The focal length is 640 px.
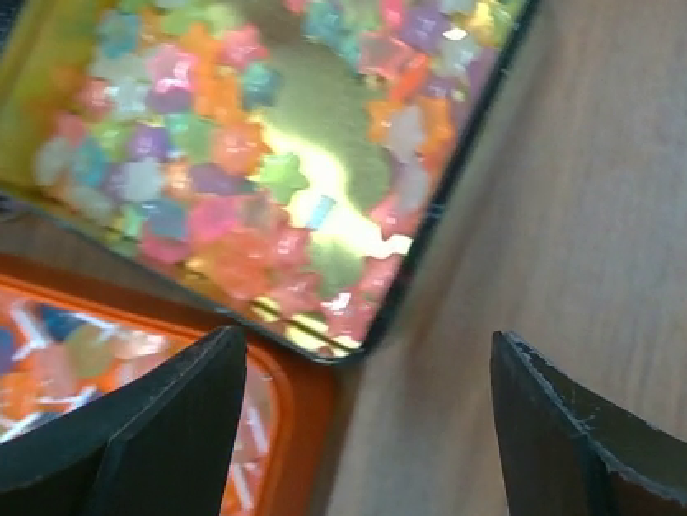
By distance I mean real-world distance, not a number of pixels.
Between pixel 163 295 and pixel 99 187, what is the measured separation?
0.171ft

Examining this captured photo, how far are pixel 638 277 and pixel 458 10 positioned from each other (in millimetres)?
123

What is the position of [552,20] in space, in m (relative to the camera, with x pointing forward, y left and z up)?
(0.246, -0.083, 0.094)

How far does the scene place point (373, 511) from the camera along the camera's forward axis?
0.25 m

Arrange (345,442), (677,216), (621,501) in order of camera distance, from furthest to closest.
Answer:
(345,442) → (677,216) → (621,501)

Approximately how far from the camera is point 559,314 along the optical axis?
238mm

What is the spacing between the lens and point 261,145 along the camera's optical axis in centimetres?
26.3

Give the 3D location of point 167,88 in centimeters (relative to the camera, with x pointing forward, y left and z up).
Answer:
(27.6, 7.4, 7.2)

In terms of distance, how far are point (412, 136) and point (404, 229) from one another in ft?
0.12

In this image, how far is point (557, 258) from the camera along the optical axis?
23.9cm

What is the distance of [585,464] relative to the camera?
0.08 meters

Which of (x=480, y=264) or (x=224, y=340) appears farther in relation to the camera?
(x=480, y=264)

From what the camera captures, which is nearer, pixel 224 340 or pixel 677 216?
pixel 224 340

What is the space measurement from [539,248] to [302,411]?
107 millimetres

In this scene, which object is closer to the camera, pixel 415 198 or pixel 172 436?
pixel 172 436

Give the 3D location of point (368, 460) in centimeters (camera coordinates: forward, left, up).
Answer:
(25.2, -1.0, -7.9)

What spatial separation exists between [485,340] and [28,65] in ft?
0.68

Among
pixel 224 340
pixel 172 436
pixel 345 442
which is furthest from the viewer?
pixel 345 442

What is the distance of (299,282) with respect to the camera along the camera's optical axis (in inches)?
10.04

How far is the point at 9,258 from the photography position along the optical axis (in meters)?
0.29

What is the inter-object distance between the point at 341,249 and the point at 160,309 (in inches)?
2.85

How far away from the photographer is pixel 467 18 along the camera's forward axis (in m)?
0.24

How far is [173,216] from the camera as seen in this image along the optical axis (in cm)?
26.7
